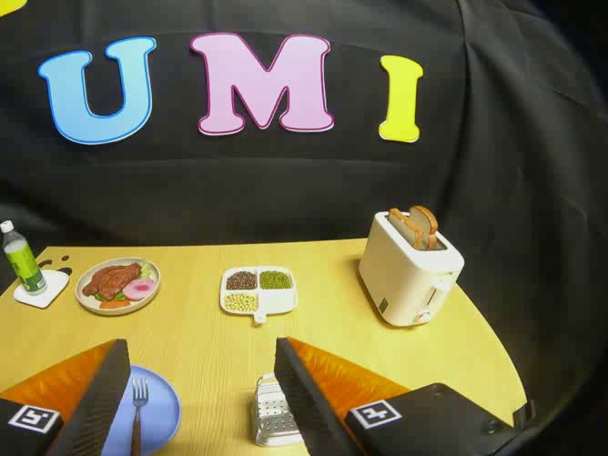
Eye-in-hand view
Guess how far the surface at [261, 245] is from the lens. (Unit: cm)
~81.1 cm
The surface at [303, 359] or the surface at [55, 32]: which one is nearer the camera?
the surface at [303, 359]
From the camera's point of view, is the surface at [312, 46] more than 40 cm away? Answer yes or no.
yes
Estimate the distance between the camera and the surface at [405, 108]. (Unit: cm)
~77.1 cm
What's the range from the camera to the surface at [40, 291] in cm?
~47.1 cm
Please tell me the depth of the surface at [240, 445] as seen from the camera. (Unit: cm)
~28.5 cm
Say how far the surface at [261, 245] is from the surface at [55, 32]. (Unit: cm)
~89.8 cm
